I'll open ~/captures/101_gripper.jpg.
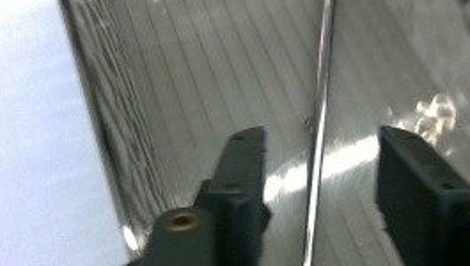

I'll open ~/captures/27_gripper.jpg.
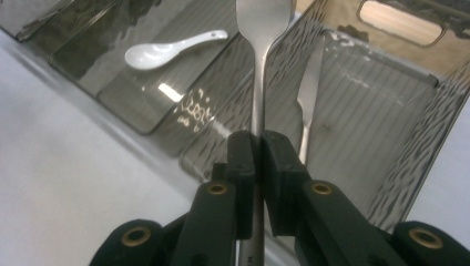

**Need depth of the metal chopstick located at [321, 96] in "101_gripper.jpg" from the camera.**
~0.194 m.

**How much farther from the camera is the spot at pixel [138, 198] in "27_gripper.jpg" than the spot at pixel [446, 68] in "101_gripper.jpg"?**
0.079 m.

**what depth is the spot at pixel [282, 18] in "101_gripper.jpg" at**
~0.214 m.

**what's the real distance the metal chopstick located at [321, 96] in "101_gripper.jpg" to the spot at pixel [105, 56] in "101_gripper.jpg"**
~0.101 m.

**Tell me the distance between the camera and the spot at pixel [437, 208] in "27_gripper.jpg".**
~0.228 m.

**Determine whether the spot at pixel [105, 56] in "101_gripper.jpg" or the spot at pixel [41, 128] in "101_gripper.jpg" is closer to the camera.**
The spot at pixel [105, 56] in "101_gripper.jpg".

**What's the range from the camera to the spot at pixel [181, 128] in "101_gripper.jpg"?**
~0.193 m.

